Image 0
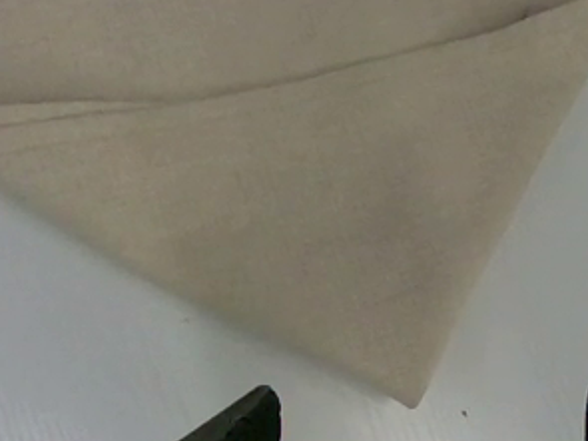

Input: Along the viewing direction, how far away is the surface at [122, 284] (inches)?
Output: About 13.7 inches
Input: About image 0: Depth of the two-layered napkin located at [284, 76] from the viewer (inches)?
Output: About 14.9 inches
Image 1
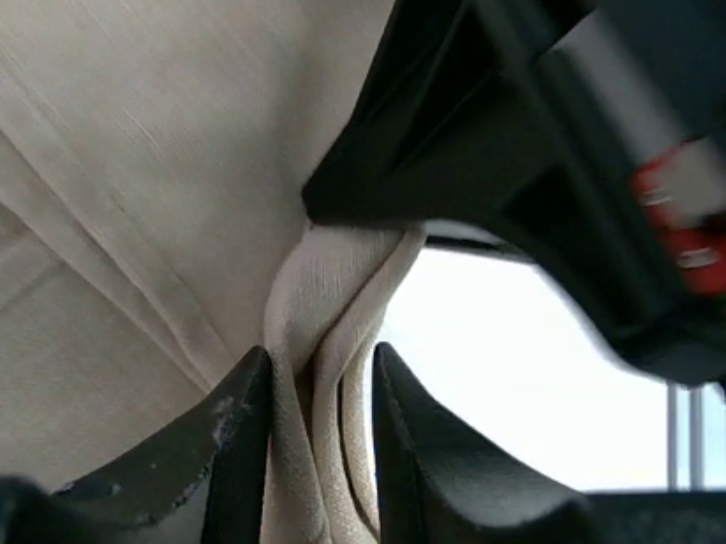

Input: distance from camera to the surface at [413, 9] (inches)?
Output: About 6.0 inches
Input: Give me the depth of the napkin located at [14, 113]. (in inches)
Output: About 5.9 inches
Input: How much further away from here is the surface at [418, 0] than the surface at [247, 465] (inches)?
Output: About 1.8 inches
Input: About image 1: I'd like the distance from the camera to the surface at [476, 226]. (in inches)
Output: About 4.7 inches
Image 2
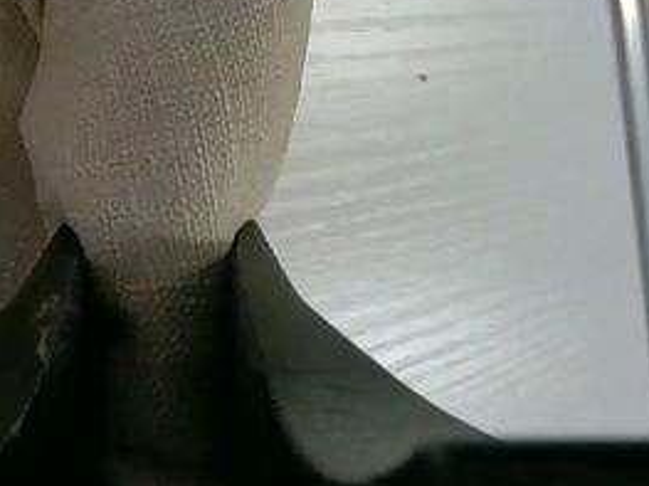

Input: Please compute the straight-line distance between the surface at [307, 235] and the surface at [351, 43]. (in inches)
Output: About 1.7 inches
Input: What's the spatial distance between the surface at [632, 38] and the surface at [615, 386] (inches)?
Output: About 3.9 inches
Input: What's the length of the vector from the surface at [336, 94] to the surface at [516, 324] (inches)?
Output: About 3.2 inches
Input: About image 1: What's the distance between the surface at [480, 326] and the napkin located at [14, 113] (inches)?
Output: About 6.0 inches
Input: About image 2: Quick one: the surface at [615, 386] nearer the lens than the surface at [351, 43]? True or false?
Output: False
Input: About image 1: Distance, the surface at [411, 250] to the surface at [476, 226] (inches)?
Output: About 2.0 inches
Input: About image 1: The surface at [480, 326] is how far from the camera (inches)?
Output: About 9.2 inches
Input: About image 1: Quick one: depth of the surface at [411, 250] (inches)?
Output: About 6.7 inches
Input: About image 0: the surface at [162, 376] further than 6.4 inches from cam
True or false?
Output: True
